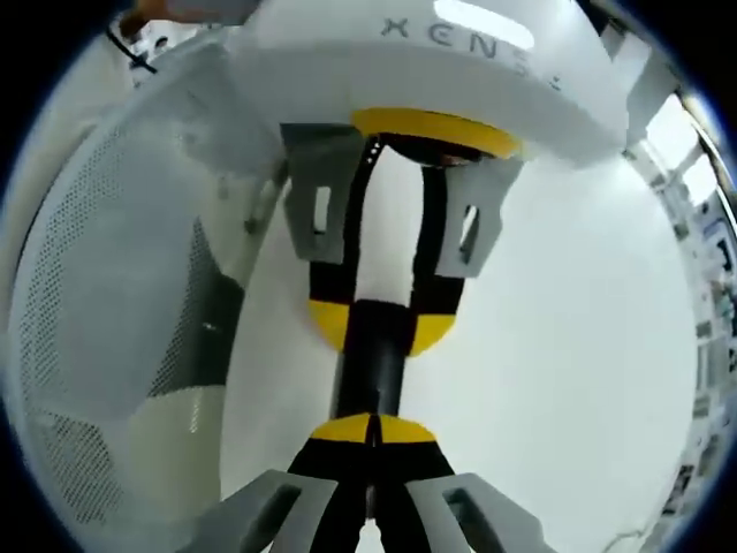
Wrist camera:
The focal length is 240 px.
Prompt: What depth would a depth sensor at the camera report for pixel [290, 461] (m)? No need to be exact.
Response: 0.13

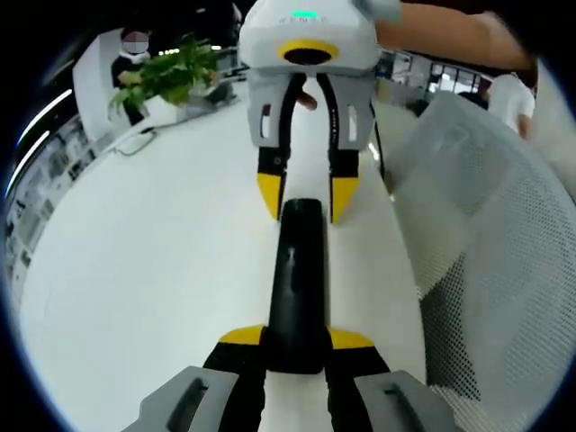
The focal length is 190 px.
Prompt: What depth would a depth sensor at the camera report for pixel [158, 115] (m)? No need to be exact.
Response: 0.44

